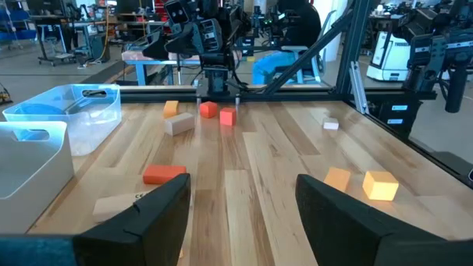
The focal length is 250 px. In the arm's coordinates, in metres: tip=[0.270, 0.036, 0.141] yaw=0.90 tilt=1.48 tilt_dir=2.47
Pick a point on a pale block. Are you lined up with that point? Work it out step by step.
Pale block: pixel (180, 123)
Spot straight below the gripper: below the picture
Offset right in the picture ≈ -0.102 m
Offset up in the picture ≈ 0.393 m
Picture right, in the arm's axes = (cos(yaw), sin(yaw)) = (cos(0.90), sin(0.90)) = (0.622, 0.783)
Picture up, in the arm's axes = (-sin(yaw), cos(yaw)) = (-0.783, 0.622)
Move = offset right · picture right + offset up · picture up = -0.102 · (0.622, 0.783) + 0.393 · (-0.783, 0.622) = (-0.371, 0.165) m
Target = tip + move = (0.270, 0.036) + (-0.371, 0.165) = (-0.101, 0.201) m
Distance to move = √((-0.371)² + 0.165²) = 0.406 m
Lined up (within 0.02 m)? 0.406 ≥ 0.02, so no
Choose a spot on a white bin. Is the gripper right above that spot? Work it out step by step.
White bin: pixel (23, 168)
Spot straight below the gripper: below the picture
Offset right in the picture ≈ -0.325 m
Offset up in the picture ≈ 0.242 m
Picture right, in the arm's axes = (cos(yaw), sin(yaw)) = (cos(0.90), sin(0.90)) = (0.622, 0.783)
Picture up, in the arm's axes = (-sin(yaw), cos(yaw)) = (-0.783, 0.622)
Move = offset right · picture right + offset up · picture up = -0.325 · (0.622, 0.783) + 0.242 · (-0.783, 0.622) = (-0.392, -0.104) m
Target = tip + move = (0.270, 0.036) + (-0.392, -0.104) = (-0.122, -0.068) m
Distance to move = √((-0.392)² + (-0.104)²) = 0.406 m
Lined up (within 0.02 m)? 0.406 ≥ 0.02, so no
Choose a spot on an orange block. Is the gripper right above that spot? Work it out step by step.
Orange block: pixel (159, 174)
Spot straight below the gripper: below the picture
Offset right in the picture ≈ -0.107 m
Offset up in the picture ≈ 0.222 m
Picture right, in the arm's axes = (cos(yaw), sin(yaw)) = (cos(0.90), sin(0.90)) = (0.622, 0.783)
Picture up, in the arm's axes = (-sin(yaw), cos(yaw)) = (-0.783, 0.622)
Move = offset right · picture right + offset up · picture up = -0.107 · (0.622, 0.783) + 0.222 · (-0.783, 0.622) = (-0.240, 0.054) m
Target = tip + move = (0.270, 0.036) + (-0.240, 0.054) = (0.030, 0.090) m
Distance to move = √((-0.240)² + 0.054²) = 0.246 m
Lined up (within 0.02 m)? 0.246 ≥ 0.02, so no
